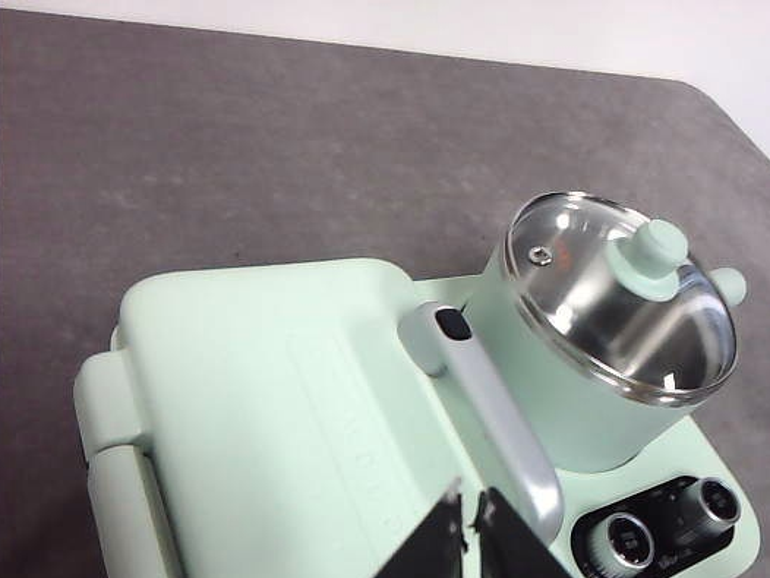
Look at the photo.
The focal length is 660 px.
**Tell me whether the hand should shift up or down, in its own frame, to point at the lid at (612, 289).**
down

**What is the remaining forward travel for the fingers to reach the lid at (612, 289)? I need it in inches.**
10.0in

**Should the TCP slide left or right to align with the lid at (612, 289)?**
right

